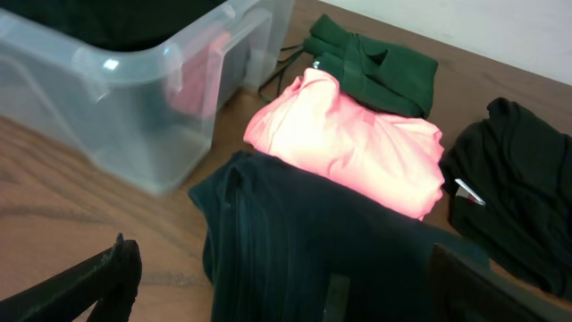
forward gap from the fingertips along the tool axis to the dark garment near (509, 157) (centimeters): 16.6
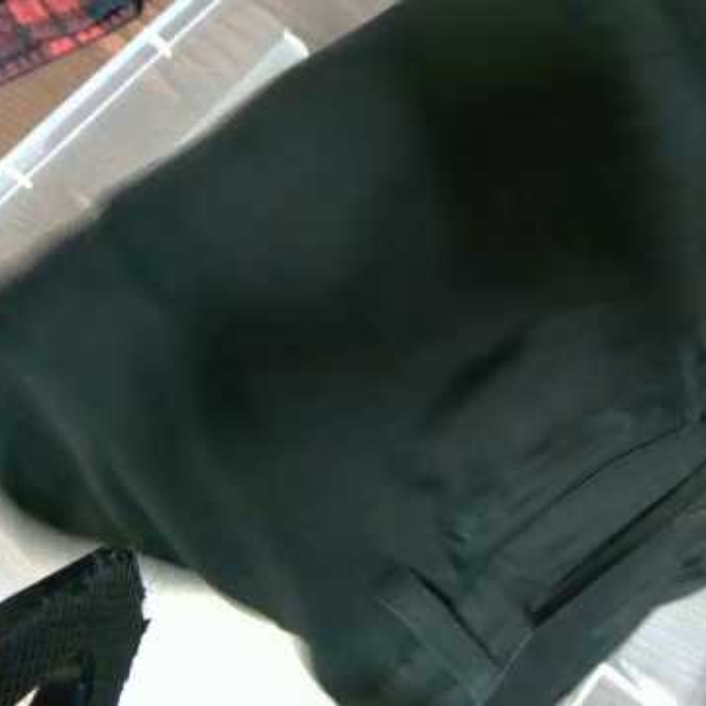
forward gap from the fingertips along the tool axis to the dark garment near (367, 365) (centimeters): 12.1
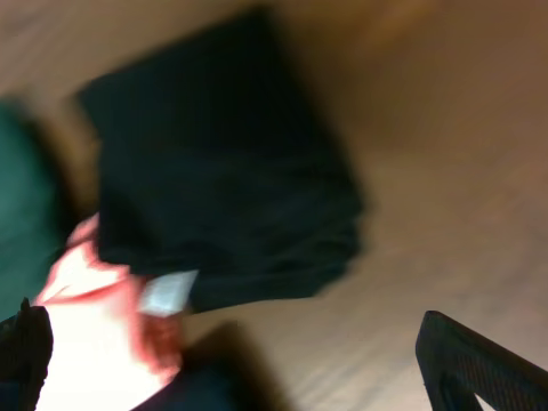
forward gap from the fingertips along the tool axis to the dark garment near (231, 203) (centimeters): 12.7
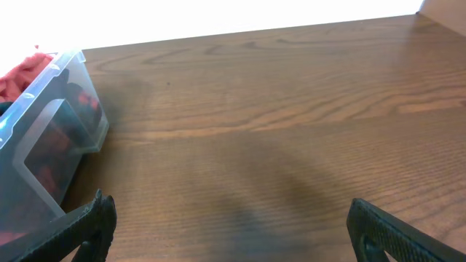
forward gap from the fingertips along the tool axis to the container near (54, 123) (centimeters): 16.2
